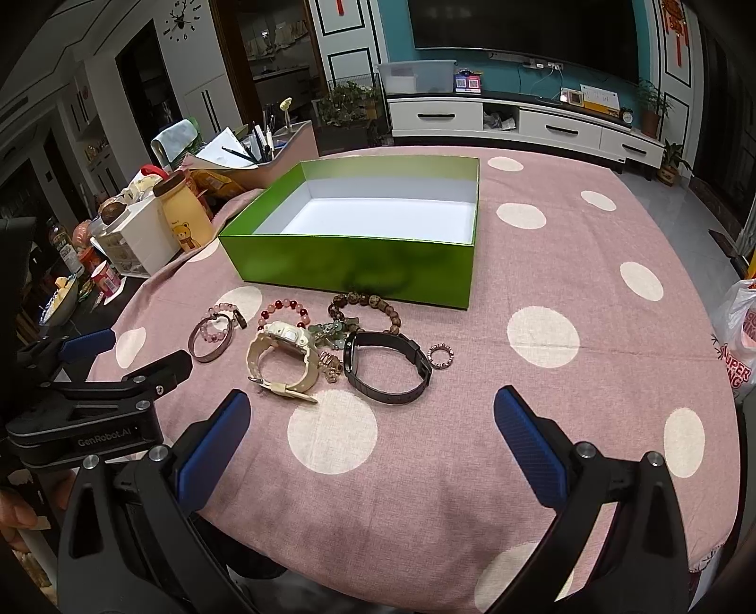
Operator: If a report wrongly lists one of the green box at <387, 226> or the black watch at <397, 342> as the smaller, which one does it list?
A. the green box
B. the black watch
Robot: A.
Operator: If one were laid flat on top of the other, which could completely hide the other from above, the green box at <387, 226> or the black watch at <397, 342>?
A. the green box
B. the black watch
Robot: A.
